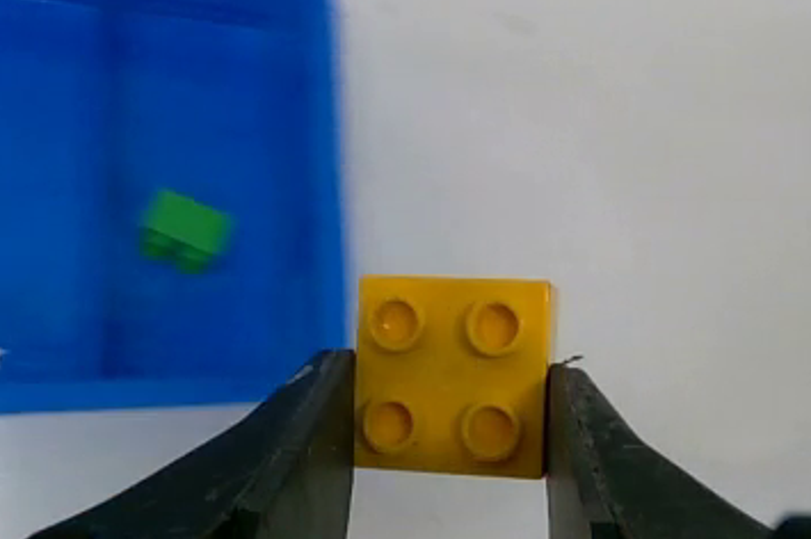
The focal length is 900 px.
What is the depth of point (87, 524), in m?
0.079
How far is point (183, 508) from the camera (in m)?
0.084
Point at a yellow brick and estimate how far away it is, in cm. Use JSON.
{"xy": [453, 352], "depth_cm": 14.2}
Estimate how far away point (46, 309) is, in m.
0.374
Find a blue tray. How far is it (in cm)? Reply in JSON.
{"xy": [1, 55], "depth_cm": 38.6}
